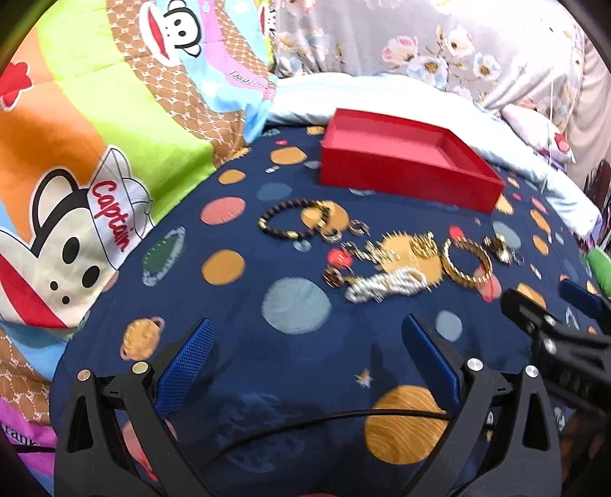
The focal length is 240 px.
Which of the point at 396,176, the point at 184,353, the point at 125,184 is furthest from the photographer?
the point at 396,176

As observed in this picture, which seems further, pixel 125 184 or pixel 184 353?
pixel 125 184

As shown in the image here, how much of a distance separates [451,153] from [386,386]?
427 millimetres

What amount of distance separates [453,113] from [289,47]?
843 millimetres

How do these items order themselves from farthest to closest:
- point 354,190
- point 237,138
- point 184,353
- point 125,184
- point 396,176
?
1. point 237,138
2. point 354,190
3. point 396,176
4. point 125,184
5. point 184,353

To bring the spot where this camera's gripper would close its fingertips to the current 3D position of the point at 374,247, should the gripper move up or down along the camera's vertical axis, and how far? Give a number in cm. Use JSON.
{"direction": "up", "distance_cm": 3.5}

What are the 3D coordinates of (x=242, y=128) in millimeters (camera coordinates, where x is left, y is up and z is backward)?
(112, 212, -368)

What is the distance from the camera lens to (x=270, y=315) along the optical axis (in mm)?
154

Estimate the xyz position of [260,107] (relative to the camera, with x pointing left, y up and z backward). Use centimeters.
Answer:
(9.5, 29.6, -42.4)

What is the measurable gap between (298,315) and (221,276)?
7.0cm

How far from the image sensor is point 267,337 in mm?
143

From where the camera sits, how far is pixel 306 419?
0.349ft

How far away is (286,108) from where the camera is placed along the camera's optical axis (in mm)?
437

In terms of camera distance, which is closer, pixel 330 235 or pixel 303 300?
pixel 303 300

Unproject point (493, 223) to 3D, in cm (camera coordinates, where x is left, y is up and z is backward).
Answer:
(-24.0, 3.2, -22.9)

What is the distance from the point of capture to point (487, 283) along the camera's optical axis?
0.170 meters

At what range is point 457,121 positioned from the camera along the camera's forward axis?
1.749 ft

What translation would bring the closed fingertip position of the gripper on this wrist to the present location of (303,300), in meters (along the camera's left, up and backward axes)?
(0.002, -0.002, -0.033)

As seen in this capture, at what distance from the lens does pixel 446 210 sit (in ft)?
0.793

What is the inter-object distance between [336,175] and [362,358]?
7.71 inches

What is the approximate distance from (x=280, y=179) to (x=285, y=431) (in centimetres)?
26.3

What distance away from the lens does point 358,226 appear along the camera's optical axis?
220mm

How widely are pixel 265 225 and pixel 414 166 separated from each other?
0.171m

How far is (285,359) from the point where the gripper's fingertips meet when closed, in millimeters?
35

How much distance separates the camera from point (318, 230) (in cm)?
21.2

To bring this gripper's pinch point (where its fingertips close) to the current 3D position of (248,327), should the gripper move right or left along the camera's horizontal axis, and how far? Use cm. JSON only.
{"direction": "left", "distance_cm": 3.8}

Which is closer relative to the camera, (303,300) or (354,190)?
(303,300)
